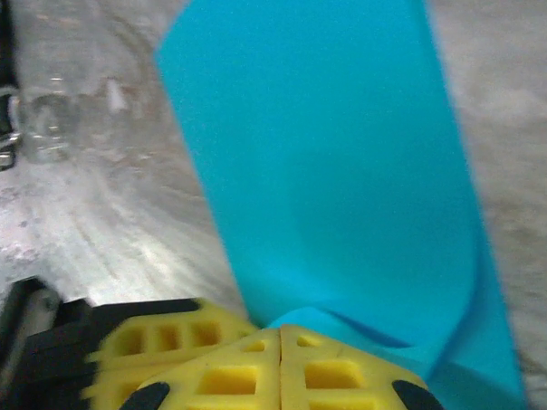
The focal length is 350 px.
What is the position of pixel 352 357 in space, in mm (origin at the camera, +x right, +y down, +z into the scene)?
(16, 31, 72)

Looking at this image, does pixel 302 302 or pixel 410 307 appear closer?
pixel 410 307

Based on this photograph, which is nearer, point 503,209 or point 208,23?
point 503,209

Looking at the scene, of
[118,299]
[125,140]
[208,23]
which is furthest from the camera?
[118,299]

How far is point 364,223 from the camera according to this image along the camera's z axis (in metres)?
0.09

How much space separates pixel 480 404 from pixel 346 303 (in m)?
0.04

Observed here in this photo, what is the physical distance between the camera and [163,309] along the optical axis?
130 mm

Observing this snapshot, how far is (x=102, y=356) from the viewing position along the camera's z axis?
0.369ft

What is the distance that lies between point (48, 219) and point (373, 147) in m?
0.53

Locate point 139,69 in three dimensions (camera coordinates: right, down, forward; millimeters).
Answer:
(-61, -61, 160)

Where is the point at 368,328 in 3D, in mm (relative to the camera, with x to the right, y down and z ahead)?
(27, 35, 98)

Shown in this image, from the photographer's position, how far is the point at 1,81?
35.8cm

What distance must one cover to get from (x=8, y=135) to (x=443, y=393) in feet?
1.70

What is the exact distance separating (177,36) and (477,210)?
0.12m

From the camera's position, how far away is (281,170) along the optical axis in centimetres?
10.7

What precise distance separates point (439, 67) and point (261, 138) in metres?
0.06

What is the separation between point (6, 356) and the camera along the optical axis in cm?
12.2

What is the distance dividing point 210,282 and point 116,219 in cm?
12.0

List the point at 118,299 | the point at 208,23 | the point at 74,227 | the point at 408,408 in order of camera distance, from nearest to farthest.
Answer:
1. the point at 408,408
2. the point at 208,23
3. the point at 118,299
4. the point at 74,227

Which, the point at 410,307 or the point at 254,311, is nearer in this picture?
the point at 410,307

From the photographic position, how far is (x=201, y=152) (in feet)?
0.46

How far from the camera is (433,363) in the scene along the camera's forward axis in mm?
85

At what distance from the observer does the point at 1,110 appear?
0.39 m
